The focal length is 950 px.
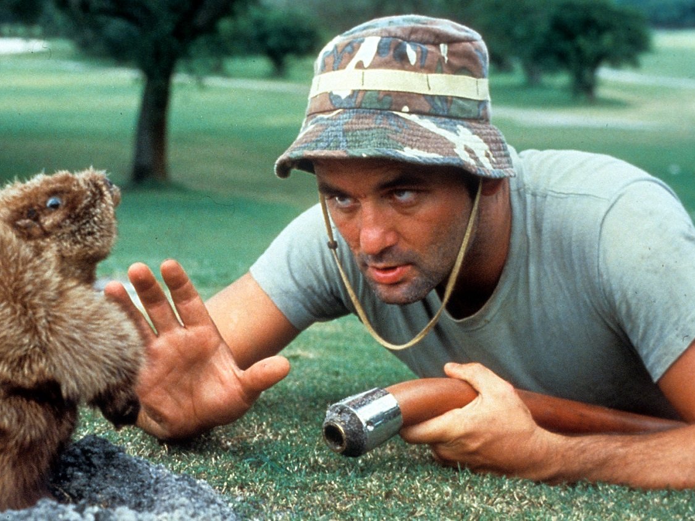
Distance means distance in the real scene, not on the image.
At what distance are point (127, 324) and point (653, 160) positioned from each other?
2739 cm

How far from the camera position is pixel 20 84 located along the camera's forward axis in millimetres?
38874

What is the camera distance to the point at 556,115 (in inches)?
1328

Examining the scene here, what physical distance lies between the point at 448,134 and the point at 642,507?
122 cm

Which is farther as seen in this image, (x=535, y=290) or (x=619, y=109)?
(x=619, y=109)

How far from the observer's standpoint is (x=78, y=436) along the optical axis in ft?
10.5

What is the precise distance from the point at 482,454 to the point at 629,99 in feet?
119

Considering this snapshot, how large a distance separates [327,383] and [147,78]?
16847 millimetres

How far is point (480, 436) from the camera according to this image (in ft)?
9.40

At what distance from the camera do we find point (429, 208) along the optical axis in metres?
2.99

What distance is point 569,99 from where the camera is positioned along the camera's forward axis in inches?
1444

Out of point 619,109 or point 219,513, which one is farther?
point 619,109

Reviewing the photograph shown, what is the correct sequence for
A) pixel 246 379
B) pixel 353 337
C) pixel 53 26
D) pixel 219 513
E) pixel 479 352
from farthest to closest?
pixel 53 26
pixel 353 337
pixel 479 352
pixel 246 379
pixel 219 513

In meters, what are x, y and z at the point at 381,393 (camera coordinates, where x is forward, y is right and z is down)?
(2.87, 0.10, 0.40)

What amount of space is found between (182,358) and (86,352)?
74 cm

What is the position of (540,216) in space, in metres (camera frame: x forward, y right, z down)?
(3.39, 0.68, -0.15)

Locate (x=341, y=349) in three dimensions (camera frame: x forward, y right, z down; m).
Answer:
(5.68, -0.03, 0.53)

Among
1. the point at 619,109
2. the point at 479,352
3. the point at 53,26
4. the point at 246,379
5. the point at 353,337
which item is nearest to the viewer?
the point at 246,379

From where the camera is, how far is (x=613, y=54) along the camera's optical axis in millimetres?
30569

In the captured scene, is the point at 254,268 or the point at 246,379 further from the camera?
the point at 254,268

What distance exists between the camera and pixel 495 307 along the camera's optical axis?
3.39 m

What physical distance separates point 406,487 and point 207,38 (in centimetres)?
1799

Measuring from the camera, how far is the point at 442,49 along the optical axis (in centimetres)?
303
